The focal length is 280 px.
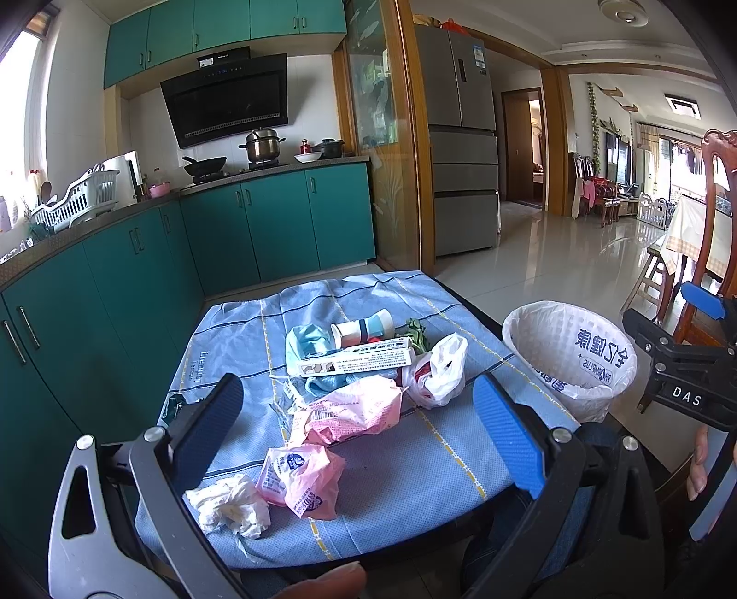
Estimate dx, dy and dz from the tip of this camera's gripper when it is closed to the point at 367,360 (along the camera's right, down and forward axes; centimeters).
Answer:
(1.2, 3.6, 17.9)

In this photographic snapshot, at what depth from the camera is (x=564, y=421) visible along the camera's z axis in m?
0.25

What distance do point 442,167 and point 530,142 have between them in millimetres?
3698

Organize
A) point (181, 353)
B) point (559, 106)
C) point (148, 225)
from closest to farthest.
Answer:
point (148, 225)
point (181, 353)
point (559, 106)

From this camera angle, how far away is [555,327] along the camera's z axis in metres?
0.50

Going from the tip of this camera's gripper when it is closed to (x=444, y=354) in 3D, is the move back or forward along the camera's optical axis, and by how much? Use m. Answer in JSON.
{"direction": "forward", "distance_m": 0.131}

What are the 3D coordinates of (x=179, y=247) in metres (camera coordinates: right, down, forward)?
(-1.026, -0.281, 1.394)

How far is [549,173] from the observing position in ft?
10.54

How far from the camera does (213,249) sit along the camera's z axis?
1.65 meters

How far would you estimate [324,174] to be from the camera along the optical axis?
169.4 cm

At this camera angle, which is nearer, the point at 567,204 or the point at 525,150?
the point at 567,204

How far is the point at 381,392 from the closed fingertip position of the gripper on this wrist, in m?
0.15

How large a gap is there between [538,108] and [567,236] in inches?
112.16

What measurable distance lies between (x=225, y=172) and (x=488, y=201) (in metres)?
2.04

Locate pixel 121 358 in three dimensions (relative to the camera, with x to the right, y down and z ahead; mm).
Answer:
(-725, 191, 631)

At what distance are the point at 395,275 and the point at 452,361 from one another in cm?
42.7

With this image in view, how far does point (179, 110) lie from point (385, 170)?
1.54m

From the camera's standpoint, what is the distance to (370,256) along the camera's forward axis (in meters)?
2.03

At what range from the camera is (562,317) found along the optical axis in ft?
1.60

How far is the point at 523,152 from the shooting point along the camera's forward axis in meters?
3.88

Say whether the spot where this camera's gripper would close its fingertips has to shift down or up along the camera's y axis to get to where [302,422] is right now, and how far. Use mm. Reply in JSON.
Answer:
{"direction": "down", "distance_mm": 78}

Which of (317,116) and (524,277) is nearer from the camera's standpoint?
(524,277)

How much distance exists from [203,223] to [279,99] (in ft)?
3.48

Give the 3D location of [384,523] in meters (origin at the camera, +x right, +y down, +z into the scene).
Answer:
(0.025, 0.202, 0.191)

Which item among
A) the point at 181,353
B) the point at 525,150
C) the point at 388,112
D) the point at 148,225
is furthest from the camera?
the point at 525,150

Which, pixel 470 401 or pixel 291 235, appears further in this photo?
pixel 291 235

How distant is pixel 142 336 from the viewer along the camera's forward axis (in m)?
0.81
